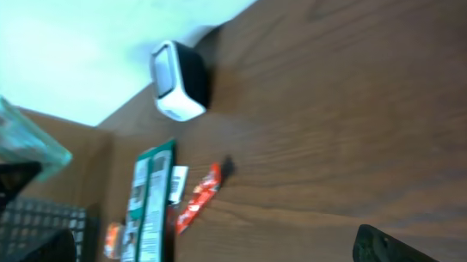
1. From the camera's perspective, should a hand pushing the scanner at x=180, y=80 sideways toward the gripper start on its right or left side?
left
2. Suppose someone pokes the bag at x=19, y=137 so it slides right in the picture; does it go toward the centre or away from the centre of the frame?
toward the centre
